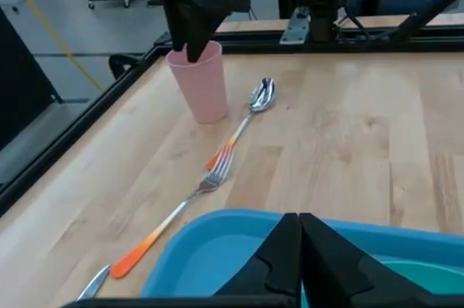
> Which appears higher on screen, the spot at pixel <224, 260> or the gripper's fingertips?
The gripper's fingertips
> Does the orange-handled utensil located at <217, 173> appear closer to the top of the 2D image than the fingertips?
Yes
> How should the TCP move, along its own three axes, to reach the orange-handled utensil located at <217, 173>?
Left: 0.073 m, then down: 0.102 m, then forward: 0.310 m
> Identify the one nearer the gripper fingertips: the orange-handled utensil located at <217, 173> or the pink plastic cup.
The orange-handled utensil
